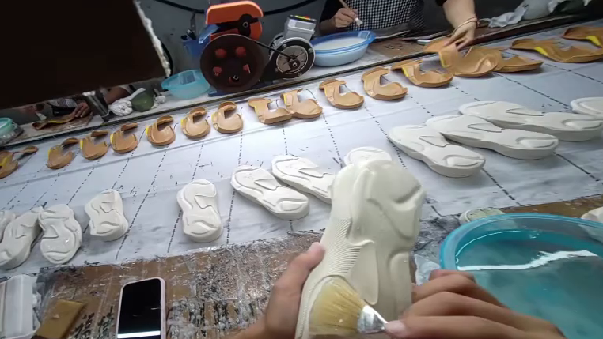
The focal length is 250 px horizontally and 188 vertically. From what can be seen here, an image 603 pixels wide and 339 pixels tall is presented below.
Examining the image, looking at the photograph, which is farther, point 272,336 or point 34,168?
point 34,168

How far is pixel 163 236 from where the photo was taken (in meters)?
0.47

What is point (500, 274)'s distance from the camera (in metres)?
0.38

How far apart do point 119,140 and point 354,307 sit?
1010 millimetres

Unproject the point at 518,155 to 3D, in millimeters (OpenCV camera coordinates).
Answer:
(406, -23, 640)

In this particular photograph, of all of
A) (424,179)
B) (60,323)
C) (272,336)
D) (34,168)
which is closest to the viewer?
(272,336)

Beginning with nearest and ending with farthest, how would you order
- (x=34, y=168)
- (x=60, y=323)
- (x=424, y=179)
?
1. (x=60, y=323)
2. (x=424, y=179)
3. (x=34, y=168)

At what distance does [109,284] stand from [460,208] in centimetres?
66.4

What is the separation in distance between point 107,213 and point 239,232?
348mm

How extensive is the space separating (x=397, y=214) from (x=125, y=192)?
68.4 centimetres

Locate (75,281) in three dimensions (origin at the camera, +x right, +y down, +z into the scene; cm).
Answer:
(-41.8, 27.6, 34.6)

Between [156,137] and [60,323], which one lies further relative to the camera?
[156,137]

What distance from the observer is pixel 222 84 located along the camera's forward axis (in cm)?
98.1

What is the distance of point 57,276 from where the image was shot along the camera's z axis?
1.152ft

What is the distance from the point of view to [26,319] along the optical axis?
10.81 inches

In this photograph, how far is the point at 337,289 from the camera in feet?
0.54

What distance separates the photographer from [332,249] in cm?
19.3

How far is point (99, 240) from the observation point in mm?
465

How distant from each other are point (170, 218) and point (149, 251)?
4.53 inches

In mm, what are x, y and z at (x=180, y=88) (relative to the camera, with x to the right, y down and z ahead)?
(-523, -461, 1092)

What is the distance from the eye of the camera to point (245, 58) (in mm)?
939

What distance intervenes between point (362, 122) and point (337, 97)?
179 mm
